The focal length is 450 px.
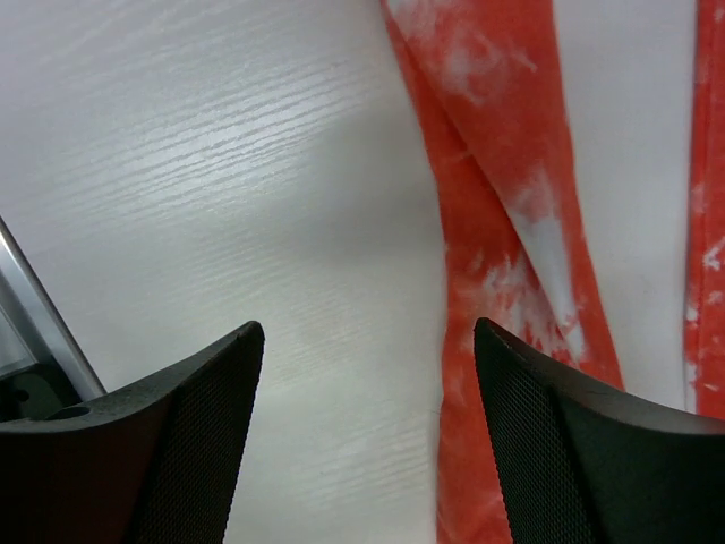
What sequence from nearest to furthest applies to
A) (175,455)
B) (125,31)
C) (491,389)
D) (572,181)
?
1. (175,455)
2. (491,389)
3. (125,31)
4. (572,181)

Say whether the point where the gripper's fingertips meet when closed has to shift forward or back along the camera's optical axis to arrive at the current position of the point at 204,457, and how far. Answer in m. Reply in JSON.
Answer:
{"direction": "back", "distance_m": 0.051}

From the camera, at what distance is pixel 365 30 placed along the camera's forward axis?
18.5 cm

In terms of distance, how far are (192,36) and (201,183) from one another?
59 millimetres

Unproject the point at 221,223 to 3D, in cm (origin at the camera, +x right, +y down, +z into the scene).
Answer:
(-6.7, -2.3, 20.2)

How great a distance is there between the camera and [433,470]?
250 millimetres

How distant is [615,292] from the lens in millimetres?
228

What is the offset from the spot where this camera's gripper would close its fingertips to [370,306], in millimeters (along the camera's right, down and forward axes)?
(3, -3, 70)

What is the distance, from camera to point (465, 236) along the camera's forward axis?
21.1 centimetres

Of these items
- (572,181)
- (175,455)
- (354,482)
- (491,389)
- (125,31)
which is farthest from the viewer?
(354,482)

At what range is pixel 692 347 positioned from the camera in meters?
0.236

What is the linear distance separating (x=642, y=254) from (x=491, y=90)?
0.115 metres

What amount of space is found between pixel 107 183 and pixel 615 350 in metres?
0.264

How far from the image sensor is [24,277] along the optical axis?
0.659 ft

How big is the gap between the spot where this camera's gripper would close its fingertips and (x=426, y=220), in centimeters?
8.0

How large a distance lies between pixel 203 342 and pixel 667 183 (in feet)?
0.786

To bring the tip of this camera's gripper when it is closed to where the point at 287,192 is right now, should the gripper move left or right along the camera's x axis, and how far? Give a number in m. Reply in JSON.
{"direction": "left", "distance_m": 0.035}

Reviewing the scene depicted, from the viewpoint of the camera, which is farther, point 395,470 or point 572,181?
point 395,470

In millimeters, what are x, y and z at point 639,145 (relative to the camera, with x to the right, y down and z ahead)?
(128, -61, 207)

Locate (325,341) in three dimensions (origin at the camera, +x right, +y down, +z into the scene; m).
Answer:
(-0.022, 0.034, 0.223)

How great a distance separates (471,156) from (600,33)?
0.077 m

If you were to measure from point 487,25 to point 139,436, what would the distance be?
0.195 m

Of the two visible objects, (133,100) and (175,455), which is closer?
(175,455)

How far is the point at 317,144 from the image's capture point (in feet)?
0.644

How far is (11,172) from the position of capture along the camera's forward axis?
18.9cm

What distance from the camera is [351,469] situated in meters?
0.245
